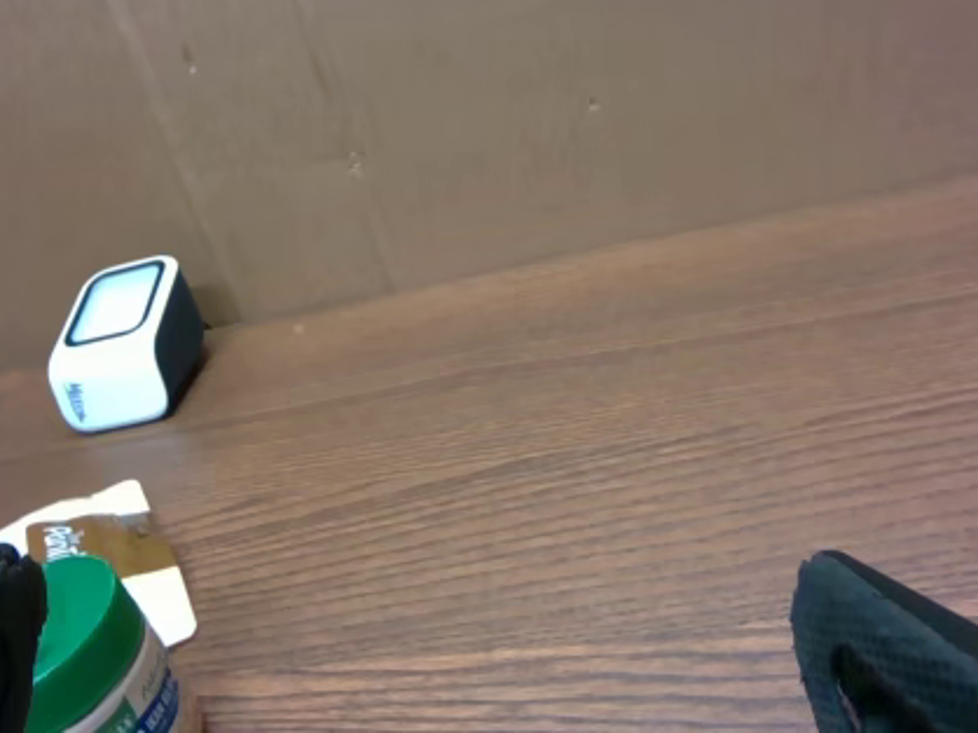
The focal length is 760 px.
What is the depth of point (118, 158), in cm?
64.6
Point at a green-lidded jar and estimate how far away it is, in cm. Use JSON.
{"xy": [104, 677], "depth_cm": 25.4}
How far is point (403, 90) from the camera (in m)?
0.58
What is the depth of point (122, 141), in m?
0.64
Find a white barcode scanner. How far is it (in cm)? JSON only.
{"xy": [125, 357], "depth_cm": 54.8}
